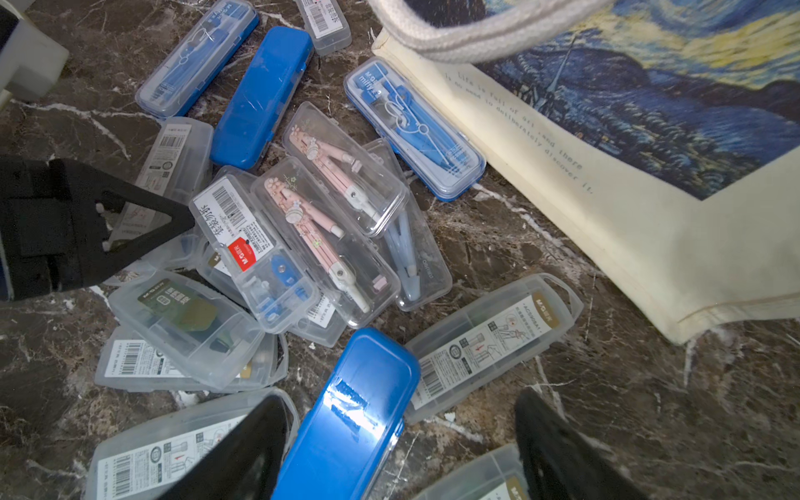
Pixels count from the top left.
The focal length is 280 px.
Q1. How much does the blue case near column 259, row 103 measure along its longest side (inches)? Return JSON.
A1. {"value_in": 6.2}

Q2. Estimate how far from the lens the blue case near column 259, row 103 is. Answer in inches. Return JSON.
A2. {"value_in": 10.6}

